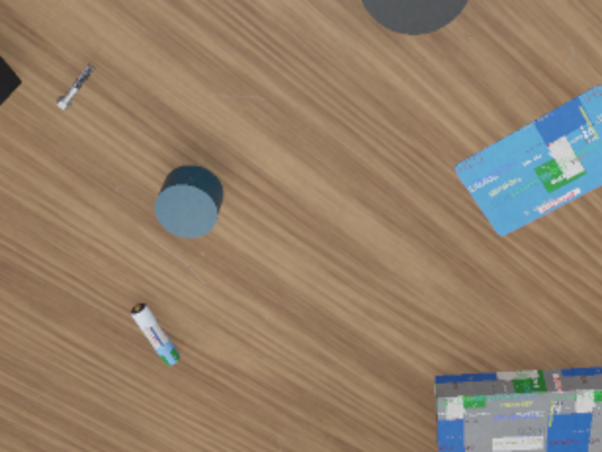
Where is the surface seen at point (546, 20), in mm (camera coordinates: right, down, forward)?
(117, -98, 369)

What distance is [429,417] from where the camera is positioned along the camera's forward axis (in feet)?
1.707

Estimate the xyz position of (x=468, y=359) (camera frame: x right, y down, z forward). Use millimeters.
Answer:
(106, 84, 489)

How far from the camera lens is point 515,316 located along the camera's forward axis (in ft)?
1.535

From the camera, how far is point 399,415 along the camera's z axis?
1.710 feet

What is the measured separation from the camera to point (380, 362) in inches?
19.54

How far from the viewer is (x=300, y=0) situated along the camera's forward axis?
1.228ft

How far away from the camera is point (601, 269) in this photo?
0.444 m

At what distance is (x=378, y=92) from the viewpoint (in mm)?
396

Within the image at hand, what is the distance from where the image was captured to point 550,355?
0.483 metres
